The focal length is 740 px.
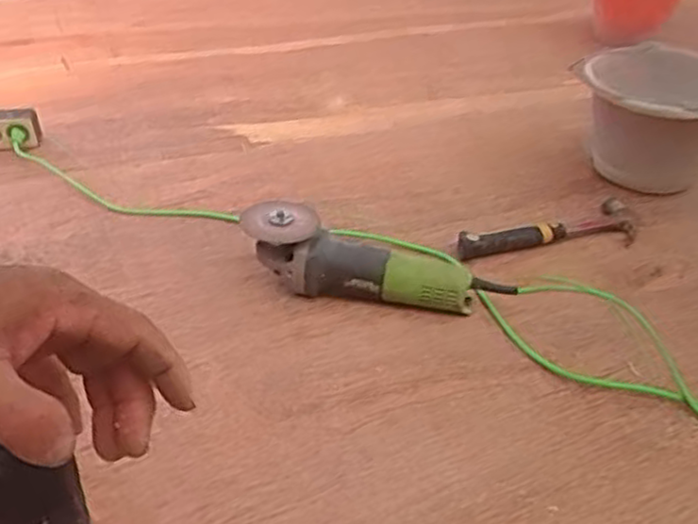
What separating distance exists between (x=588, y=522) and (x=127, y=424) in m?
0.493

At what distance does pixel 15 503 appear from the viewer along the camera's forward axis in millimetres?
500

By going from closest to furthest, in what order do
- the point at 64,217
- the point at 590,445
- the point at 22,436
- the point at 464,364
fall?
the point at 22,436
the point at 590,445
the point at 464,364
the point at 64,217

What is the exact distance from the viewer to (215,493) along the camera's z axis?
68.5 centimetres

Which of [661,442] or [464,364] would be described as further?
[464,364]

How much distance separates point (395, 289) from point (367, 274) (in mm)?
41

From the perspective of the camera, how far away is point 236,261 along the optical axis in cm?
99.5

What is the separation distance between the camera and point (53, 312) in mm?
309

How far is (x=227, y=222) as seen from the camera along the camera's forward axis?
1.050m

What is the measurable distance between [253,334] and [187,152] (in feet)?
1.533

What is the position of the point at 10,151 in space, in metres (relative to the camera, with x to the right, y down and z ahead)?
(-0.553, -0.181, 1.209)

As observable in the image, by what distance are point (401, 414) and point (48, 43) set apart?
1381 millimetres

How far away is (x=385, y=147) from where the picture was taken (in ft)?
4.459

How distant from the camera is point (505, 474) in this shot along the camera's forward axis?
28.18 inches

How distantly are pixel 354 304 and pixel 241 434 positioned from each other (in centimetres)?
25.3

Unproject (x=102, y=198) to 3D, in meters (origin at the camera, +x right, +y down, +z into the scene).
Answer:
(-0.373, -0.096, 1.119)

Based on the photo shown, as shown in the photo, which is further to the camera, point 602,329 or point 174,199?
point 174,199

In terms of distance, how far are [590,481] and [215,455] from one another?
36.6 cm

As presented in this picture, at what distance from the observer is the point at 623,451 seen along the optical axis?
2.494 ft

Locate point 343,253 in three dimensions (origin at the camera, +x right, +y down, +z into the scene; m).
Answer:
(-0.006, -0.011, 0.902)

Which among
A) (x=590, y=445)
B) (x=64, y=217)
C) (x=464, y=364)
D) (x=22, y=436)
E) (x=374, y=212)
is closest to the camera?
(x=22, y=436)

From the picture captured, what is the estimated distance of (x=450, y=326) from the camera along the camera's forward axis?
0.912 metres

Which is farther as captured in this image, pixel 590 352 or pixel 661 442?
pixel 590 352
